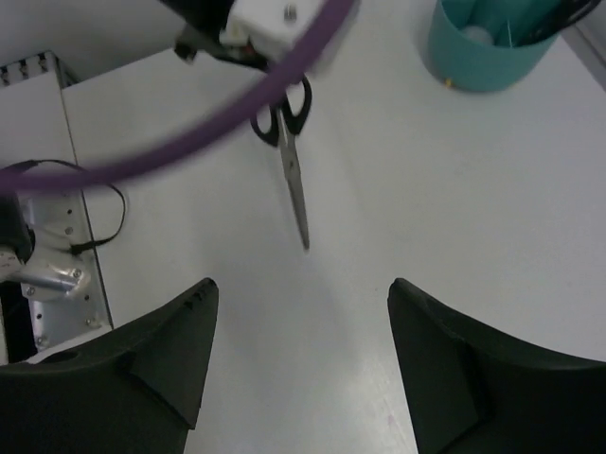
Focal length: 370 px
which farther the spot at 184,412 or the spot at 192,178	The spot at 192,178.
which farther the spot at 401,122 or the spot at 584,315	The spot at 401,122.
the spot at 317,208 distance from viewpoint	46.6cm.
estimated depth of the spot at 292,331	42.5cm.
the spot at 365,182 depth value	47.2cm.
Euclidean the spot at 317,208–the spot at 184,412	37.2cm.
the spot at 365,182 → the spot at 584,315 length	28.7cm.
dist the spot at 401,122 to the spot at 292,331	30.3cm.
